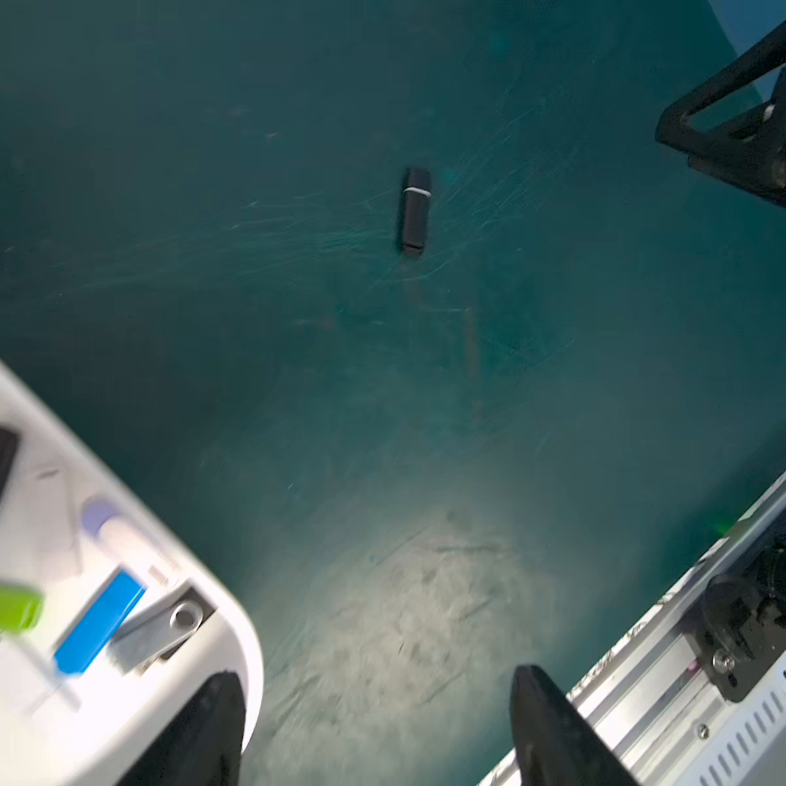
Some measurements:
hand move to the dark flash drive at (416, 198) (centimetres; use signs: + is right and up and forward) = (2.4, 7.4, 26.8)
